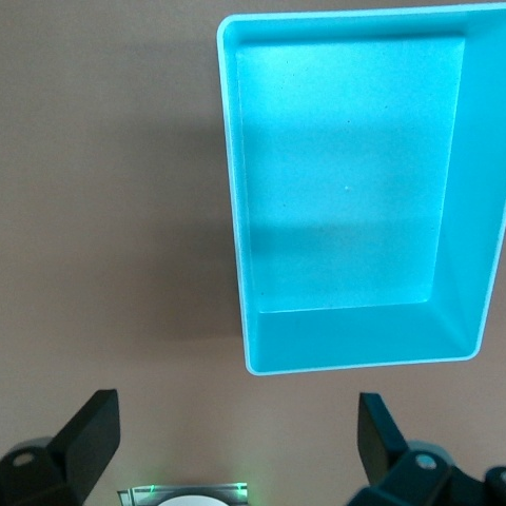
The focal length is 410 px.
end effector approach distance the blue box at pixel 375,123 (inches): 10.7
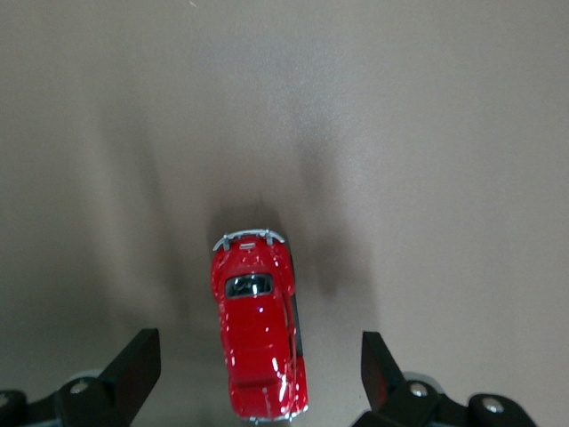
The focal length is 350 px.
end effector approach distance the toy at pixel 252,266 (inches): 0.4
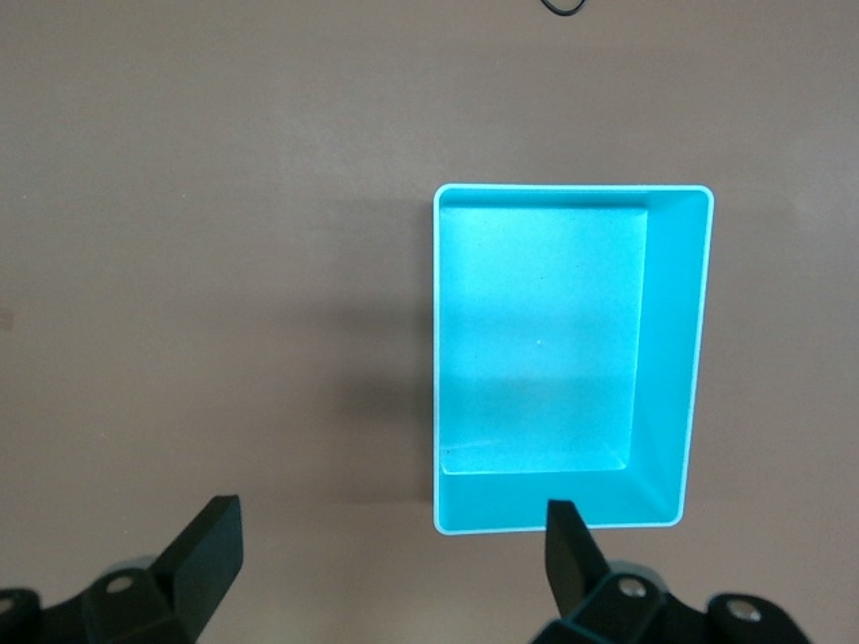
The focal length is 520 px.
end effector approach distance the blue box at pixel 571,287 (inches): 15.6
